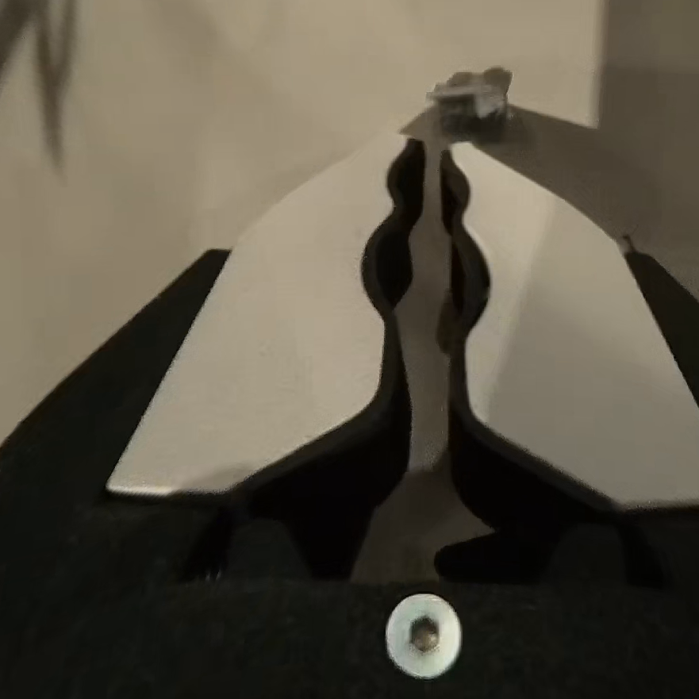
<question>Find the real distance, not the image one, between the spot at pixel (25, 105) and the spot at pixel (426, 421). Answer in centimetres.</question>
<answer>It comes to 15.2 cm.</answer>
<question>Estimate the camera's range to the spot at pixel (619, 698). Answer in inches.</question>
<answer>It's roughly 2.0 in from the lens.</answer>
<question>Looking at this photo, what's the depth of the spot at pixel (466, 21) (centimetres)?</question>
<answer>That's 14.1 cm.</answer>
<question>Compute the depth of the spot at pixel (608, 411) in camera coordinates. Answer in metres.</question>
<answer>That's 0.072 m.</answer>
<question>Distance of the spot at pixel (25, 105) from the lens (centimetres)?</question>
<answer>Close to 19.6 cm.</answer>
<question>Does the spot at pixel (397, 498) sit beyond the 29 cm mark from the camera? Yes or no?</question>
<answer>No</answer>
